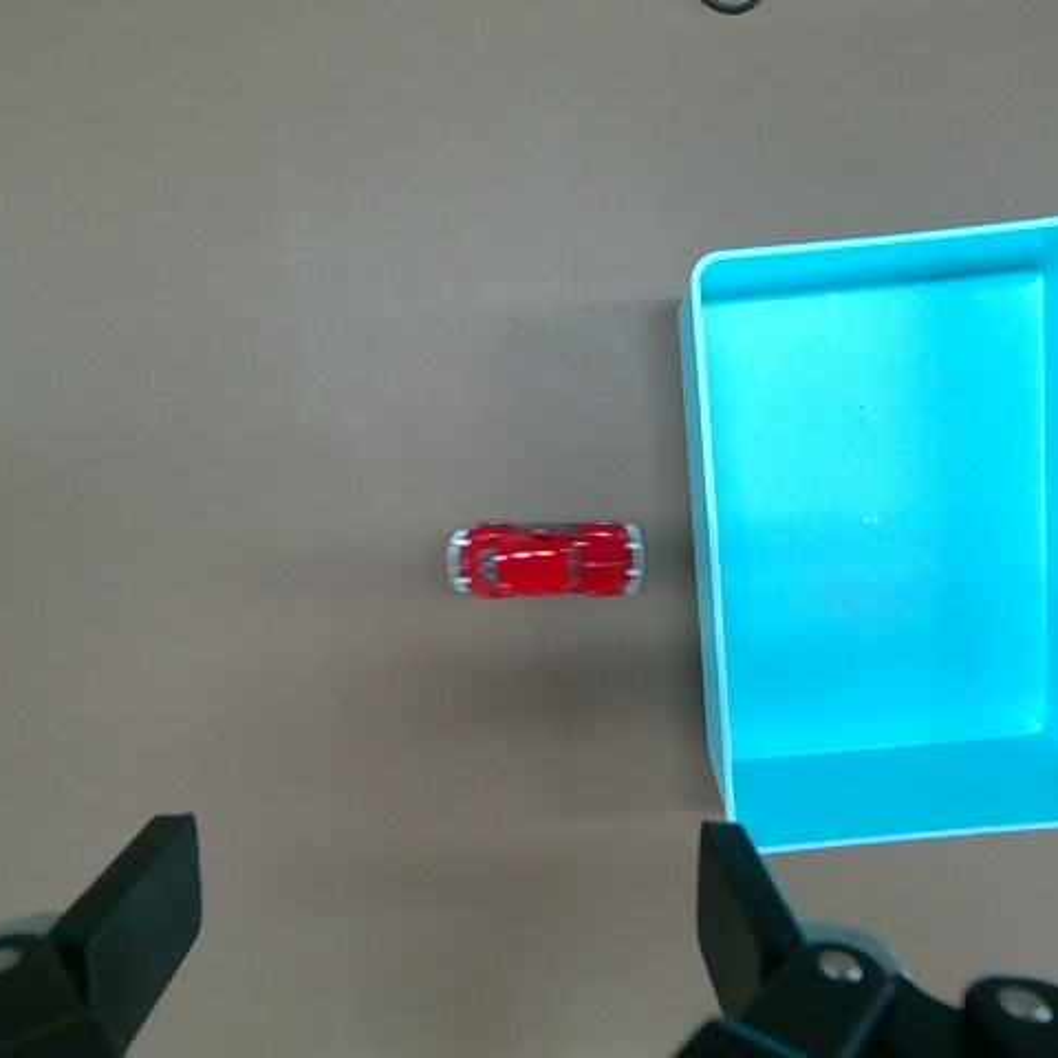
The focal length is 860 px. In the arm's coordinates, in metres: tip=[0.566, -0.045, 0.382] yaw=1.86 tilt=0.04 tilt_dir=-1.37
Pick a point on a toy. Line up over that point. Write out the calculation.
Toy: pixel (499, 560)
Spot straight below the gripper: (511, 566)
Error right in the image: about -0.007 m
Error up in the image: about 0.003 m
Image right, in the arm's axes = (cos(yaw), sin(yaw)) = (cos(1.86), sin(1.86)) = (-0.285, 0.958)
Image up, in the arm's axes = (-sin(yaw), cos(yaw)) = (-0.958, -0.285)
Move = error right * image right + error up * image up = -0.007 * (-0.285, 0.958) + 0.003 * (-0.958, -0.285) = (-0.001, -0.008) m
Target = tip + move = (0.566, -0.045) + (-0.001, -0.008) = (0.565, -0.053) m
Distance to move = sqrt((-0.001)^2 + (-0.008)^2) = 0.008 m
Lined up before moving (within 0.02 m)? 0.008 < 0.02, so yes
